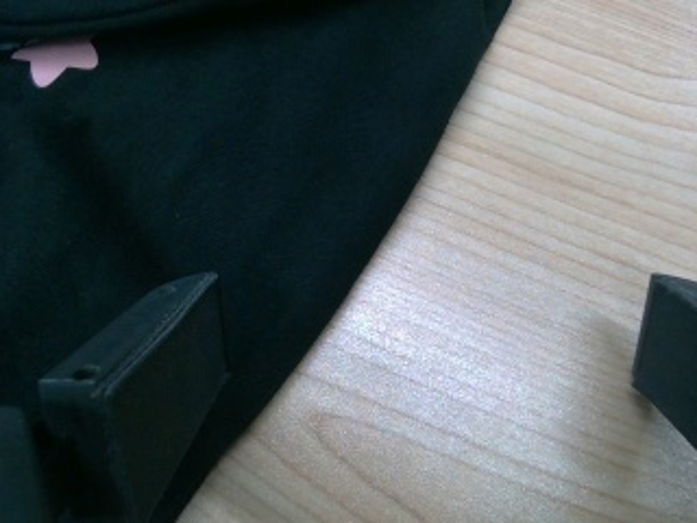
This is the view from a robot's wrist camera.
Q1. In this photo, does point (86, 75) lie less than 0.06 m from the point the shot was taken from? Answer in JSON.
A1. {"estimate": false}

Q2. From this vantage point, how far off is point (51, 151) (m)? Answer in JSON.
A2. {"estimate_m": 0.124}

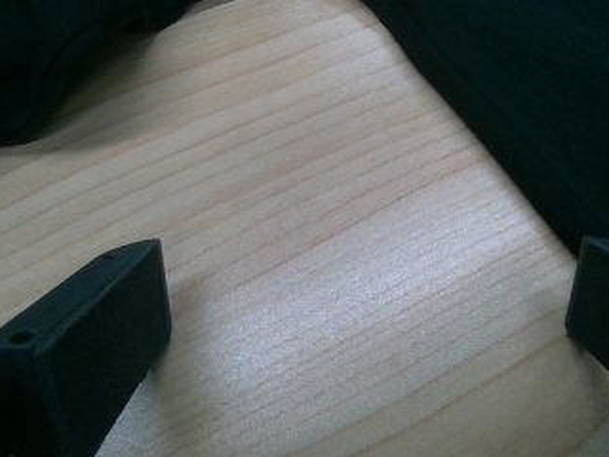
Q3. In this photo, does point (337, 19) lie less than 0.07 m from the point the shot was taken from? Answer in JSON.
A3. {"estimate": false}

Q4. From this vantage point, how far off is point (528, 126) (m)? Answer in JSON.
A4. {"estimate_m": 0.117}

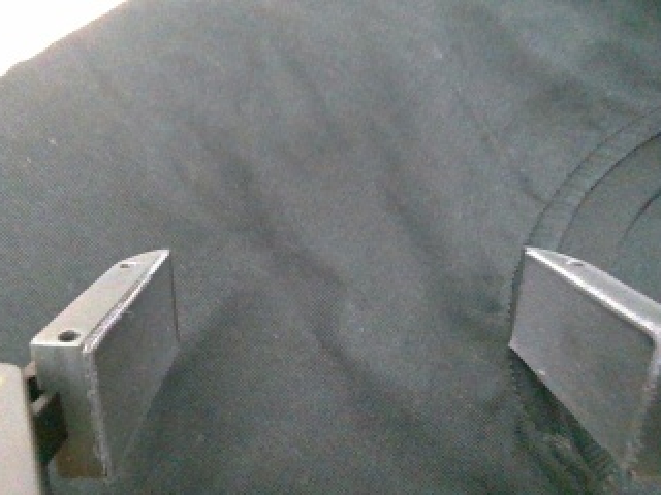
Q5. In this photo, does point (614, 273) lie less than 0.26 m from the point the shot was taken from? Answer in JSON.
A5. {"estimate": true}

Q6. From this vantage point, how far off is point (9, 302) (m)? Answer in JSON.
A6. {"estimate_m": 0.122}

